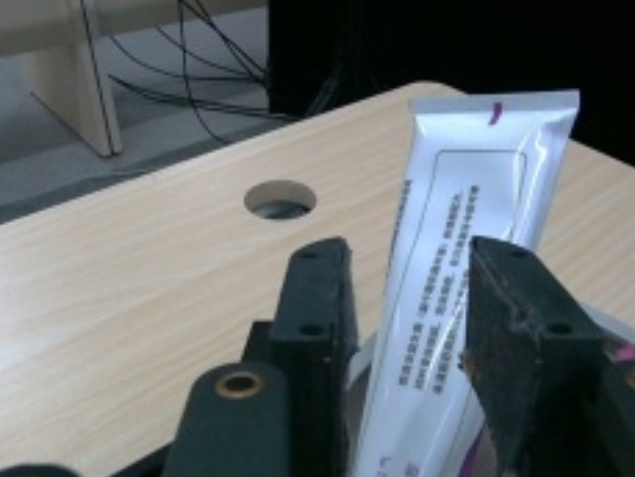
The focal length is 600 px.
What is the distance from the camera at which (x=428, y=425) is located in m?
0.132

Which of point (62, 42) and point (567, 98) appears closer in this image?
point (567, 98)

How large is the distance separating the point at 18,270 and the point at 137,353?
10.1 centimetres

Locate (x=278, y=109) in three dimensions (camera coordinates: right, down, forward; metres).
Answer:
(-0.105, -0.360, 1.697)

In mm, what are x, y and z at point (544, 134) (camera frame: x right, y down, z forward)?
(57, -26, 147)

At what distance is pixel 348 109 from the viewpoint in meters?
0.539

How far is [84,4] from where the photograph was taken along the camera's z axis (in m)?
1.454

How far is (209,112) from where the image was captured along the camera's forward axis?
6.238ft

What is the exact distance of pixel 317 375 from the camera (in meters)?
0.073

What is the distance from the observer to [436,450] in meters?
0.131

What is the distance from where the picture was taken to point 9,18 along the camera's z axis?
138.4 cm

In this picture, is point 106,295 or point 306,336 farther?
point 106,295

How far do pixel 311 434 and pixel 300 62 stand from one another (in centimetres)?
155.0

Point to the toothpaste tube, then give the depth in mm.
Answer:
(453, 245), 146 mm

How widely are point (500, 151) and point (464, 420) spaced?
6.7 cm

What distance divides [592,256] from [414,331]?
0.923ft

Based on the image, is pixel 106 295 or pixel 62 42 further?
pixel 62 42

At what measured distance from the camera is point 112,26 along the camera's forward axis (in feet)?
5.072
